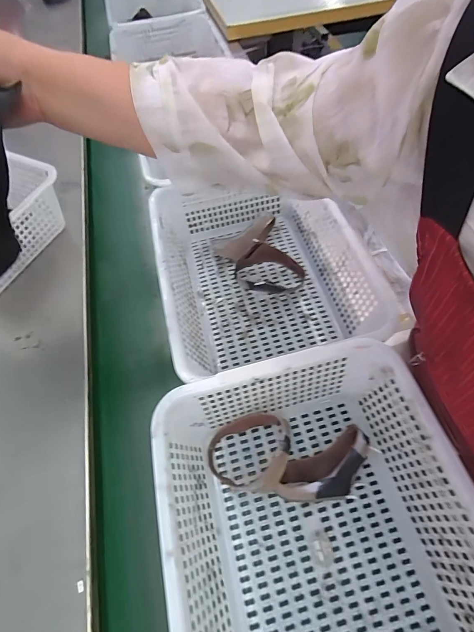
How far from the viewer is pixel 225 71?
27.7 cm

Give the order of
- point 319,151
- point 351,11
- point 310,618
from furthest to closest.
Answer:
1. point 351,11
2. point 310,618
3. point 319,151

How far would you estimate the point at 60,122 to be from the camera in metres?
0.298

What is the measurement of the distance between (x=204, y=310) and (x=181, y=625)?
38.8 cm

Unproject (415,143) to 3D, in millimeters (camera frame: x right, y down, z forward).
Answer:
(114, -111, 201)

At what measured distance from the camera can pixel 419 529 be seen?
0.377 m

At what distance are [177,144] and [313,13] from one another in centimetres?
111.8

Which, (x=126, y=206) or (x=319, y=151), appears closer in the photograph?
(x=319, y=151)

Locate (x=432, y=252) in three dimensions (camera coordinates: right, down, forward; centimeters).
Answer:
(15.4, -5.0, 25.0)

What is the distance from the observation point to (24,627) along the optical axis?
0.358 meters

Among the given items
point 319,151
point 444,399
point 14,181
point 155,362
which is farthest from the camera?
point 155,362

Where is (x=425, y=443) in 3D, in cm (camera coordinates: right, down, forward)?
(20.4, 13.7, 35.1)

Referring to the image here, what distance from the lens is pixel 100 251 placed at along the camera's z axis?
68.9cm

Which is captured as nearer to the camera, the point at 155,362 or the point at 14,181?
the point at 14,181

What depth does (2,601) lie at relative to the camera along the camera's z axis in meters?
0.372

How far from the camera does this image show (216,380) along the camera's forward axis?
384mm

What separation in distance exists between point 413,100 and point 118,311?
26.24 inches

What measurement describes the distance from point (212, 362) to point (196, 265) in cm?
20.0

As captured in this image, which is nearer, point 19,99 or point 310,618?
point 19,99

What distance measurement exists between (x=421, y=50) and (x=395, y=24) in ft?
0.068

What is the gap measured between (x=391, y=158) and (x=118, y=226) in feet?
2.025

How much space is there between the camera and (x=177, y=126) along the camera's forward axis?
0.278 m

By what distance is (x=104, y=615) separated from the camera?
0.378m
